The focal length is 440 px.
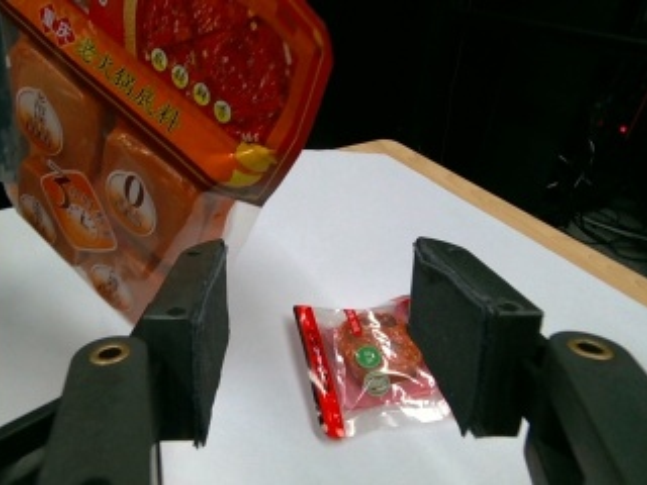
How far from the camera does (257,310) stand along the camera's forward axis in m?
0.366

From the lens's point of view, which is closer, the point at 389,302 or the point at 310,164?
the point at 389,302

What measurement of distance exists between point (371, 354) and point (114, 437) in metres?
0.273

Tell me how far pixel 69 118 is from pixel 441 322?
200 millimetres

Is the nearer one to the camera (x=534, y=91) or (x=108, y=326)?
(x=108, y=326)

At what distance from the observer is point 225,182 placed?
0.579ft

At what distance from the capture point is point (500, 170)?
1.658m

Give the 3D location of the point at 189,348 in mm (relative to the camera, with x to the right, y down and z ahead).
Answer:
(-22, 17, 70)

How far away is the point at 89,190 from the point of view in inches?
8.47

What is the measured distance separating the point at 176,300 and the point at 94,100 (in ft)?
0.522

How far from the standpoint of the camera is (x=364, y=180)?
22.48 inches

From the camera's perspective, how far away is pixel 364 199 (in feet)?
1.756

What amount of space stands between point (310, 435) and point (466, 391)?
0.224 meters

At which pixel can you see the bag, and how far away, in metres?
(146, 130), 0.182 metres

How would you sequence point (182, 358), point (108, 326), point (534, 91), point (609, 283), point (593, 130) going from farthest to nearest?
point (593, 130) → point (534, 91) → point (609, 283) → point (108, 326) → point (182, 358)

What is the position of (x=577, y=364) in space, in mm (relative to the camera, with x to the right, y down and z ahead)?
(35, 17, 64)

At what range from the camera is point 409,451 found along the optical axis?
278mm

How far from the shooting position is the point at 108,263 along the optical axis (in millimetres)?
232
